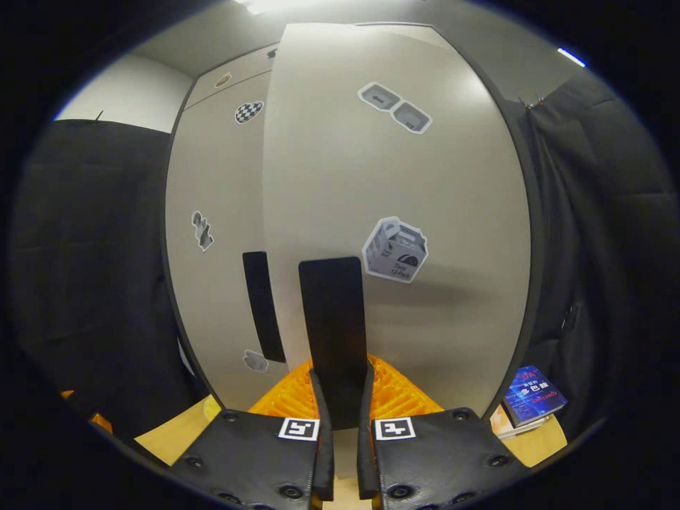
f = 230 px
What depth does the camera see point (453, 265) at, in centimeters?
14.4 cm
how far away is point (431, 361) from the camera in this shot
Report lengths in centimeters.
15.1 cm
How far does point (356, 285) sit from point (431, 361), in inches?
4.0 in
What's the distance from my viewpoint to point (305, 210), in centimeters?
15.3 cm
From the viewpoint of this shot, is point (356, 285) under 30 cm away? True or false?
true
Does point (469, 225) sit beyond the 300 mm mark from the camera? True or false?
false
